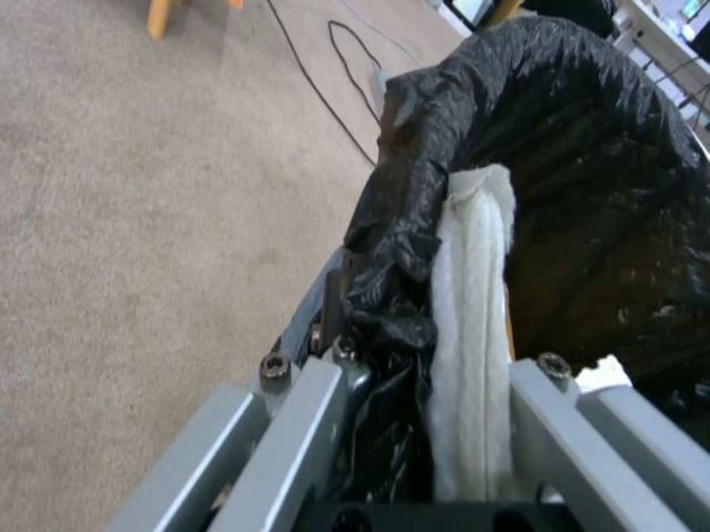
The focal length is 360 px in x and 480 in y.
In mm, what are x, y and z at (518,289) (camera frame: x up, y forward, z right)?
(-12, 237, 107)

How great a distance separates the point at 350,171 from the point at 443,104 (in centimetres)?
90.3

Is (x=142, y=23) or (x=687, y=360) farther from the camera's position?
(x=142, y=23)

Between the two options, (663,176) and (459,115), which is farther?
(663,176)

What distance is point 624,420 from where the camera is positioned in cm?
7.2

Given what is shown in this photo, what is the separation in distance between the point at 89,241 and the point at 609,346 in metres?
0.610

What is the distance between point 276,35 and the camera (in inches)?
43.56

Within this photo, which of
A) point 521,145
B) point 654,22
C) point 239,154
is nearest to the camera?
point 521,145

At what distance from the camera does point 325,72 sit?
118.6 cm

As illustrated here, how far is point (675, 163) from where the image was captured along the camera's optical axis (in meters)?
0.164

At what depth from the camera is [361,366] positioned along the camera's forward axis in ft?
0.312

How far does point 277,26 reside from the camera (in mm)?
1142

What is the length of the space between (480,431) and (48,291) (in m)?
0.555

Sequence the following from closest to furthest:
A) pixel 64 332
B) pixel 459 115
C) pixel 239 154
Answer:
pixel 459 115, pixel 64 332, pixel 239 154

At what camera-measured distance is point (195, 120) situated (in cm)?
73.7

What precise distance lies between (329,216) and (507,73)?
733 mm

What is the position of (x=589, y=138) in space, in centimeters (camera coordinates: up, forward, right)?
(4.5, 16.9, 11.0)

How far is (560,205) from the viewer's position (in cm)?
20.0

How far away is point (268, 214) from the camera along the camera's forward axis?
73.5 cm

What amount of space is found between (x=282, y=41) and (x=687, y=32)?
5.973ft

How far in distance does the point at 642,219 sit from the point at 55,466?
541mm

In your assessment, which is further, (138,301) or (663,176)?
(138,301)

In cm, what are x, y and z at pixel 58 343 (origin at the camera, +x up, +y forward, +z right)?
(-7.1, 42.8, -36.3)
